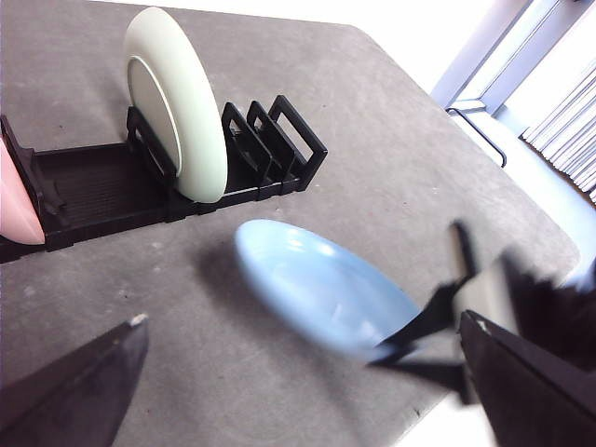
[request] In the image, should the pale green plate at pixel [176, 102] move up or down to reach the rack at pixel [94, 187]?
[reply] Down.
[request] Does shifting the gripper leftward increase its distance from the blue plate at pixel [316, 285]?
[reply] Yes.
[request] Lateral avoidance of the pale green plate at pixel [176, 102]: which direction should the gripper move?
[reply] Right.
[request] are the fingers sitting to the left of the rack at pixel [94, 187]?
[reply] No.
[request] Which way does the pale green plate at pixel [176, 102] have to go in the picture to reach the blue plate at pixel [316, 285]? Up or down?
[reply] Down.
